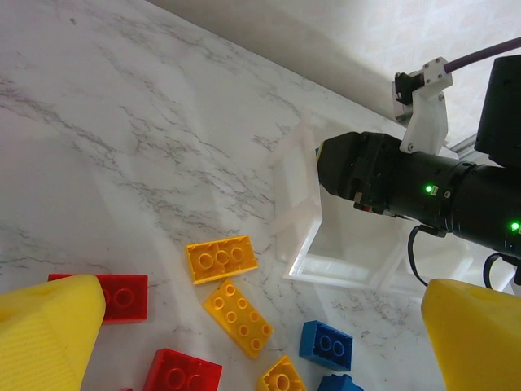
Q: If the long red lego at 125,291 were moved slightly rightward in the frame, would it get farther from the blue lego at 326,346 in the image?
A. yes
B. no
A: B.
Q: If a person described the yellow lego at 242,323 as being to the left of the long red lego at 125,291 here, did they get it right?
A. no
B. yes
A: A.
Q: In standard pixel coordinates, does the yellow lego at 242,323 have a smaller x-coordinate than the blue lego at 326,346?
A. no
B. yes
A: B.
